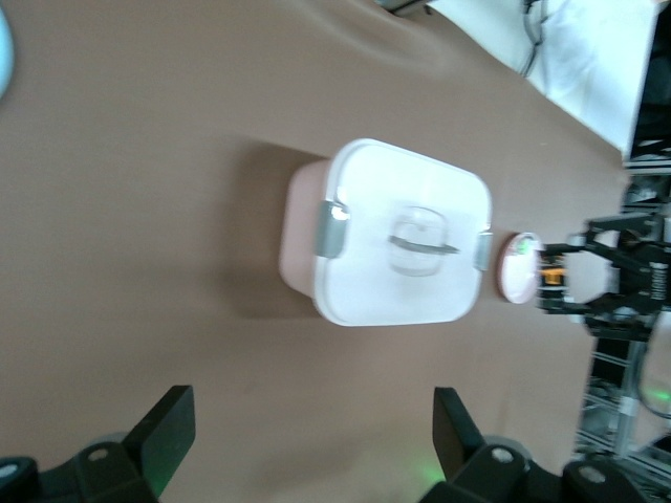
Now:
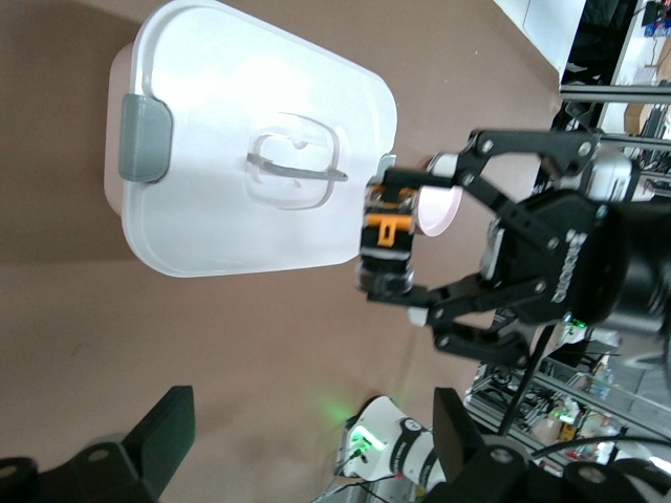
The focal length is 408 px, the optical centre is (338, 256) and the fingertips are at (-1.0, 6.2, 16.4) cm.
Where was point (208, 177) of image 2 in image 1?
[366, 253]
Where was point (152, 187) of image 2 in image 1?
[335, 260]
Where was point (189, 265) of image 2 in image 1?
[352, 317]
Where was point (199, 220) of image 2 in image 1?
[360, 284]
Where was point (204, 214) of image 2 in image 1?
[363, 279]
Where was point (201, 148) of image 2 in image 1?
[364, 233]
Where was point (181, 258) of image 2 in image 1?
[348, 311]
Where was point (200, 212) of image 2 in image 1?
[361, 278]
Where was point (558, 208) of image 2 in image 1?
[644, 252]
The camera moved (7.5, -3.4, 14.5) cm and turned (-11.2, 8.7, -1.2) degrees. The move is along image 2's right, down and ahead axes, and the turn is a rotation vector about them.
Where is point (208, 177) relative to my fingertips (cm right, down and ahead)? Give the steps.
In image 1: (366, 253)
Lens distortion: small
Corrected for the turn = (366, 253) rotated by (11.2, -8.7, 1.2) degrees = (305, 172)
Parallax in x = 305 - 208 = 97 px
Pixels from centre = 305 - 338 = -33 px
Depth = (focal length * move right - pixels from centre * move ahead) / parallax = (408 * 7.5 - (-33) * 14.5) / 97 = (3060 - (-478.5)) / 97 = 3538.5 / 97 = 36.5 cm
Right of the camera: about -11.8 cm
Down from the camera: about -7.1 cm
Offset = (right, down, depth) - fingertips = (-11.8, -7.1, 36.5) - (-1.0, 6.2, 16.4) = (-10.8, -13.3, 20.1) cm
Between the fingers? no
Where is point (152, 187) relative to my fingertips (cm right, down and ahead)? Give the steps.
In image 1: (335, 260)
Lens distortion: small
Corrected for the turn = (335, 260) rotated by (11.2, -8.7, 1.2) degrees = (272, 178)
Parallax in x = 272 - 152 = 120 px
Pixels from centre = 272 - 338 = -66 px
Depth = (focal length * move right - pixels from centre * move ahead) / parallax = (408 * 7.5 - (-66) * 14.5) / 120 = (3060 - (-957)) / 120 = 4017 / 120 = 33.5 cm
Right of the camera = (x - centre x) * depth / focal length = (152 - 338) * 33.5 / 408 = -15.3 cm
Down from the camera = (y - centre y) * depth / focal length = (187 - 256) * 33.5 / 408 = -5.7 cm
Offset = (right, down, depth) - fingertips = (-15.3, -5.7, 33.5) - (-1.0, 6.2, 16.4) = (-14.3, -11.9, 17.1) cm
Between the fingers? no
